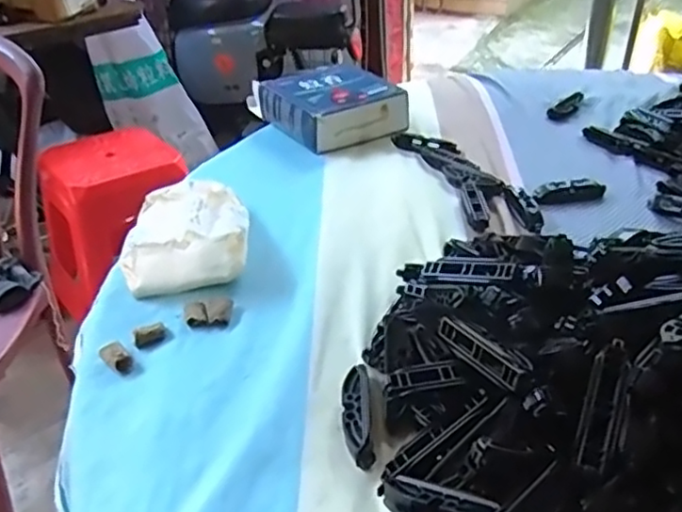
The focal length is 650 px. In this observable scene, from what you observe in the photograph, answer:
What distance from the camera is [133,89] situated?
7.605ft

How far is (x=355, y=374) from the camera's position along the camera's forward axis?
45.0 cm

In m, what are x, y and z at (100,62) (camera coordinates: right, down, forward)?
(-0.837, -0.673, 2.269)

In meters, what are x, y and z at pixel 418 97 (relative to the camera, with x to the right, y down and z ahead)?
(0.111, -0.226, 0.929)

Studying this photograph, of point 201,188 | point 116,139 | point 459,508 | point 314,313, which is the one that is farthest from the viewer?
point 116,139

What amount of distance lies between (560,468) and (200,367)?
260 mm

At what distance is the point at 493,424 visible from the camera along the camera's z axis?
367mm

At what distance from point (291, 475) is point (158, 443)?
0.298 ft

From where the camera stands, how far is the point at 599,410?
1.147ft

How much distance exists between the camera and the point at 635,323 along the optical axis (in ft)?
1.251

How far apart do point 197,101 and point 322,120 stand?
202.8 centimetres

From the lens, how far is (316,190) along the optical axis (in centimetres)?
71.1

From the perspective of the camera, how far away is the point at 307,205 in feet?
2.234

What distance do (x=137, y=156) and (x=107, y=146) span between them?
130 mm

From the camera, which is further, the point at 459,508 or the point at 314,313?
the point at 314,313

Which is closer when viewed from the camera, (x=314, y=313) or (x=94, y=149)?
(x=314, y=313)

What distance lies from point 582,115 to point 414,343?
583mm

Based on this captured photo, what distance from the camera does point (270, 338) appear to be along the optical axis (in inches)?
19.85

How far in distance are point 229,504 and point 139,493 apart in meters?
0.057

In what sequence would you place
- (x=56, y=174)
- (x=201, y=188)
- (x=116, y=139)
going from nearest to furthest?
(x=201, y=188)
(x=56, y=174)
(x=116, y=139)

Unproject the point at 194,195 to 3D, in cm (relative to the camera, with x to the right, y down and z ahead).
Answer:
(-14.0, -5.8, 62.5)

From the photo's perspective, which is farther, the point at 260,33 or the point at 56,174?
the point at 260,33

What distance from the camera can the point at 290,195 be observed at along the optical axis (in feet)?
2.288
